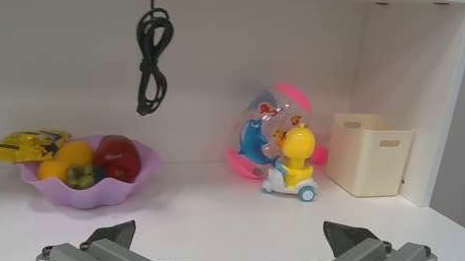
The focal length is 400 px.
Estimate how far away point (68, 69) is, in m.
0.668
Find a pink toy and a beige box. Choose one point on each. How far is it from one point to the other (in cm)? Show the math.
Pink toy: at (294, 95), depth: about 68.4 cm
Beige box: at (379, 155), depth: about 65.4 cm
Gap in the image plane: about 16.8 cm
Depth gap = 68.4 - 65.4 = 3.0 cm
Total distance = sqrt(gap in the image plane^2 + depth gap^2) = sqrt(16.8^2 + 3.0^2) = 17.1 cm
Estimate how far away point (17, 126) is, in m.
0.674
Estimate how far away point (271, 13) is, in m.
0.733
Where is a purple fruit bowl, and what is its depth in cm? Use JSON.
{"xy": [89, 166], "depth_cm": 56.0}
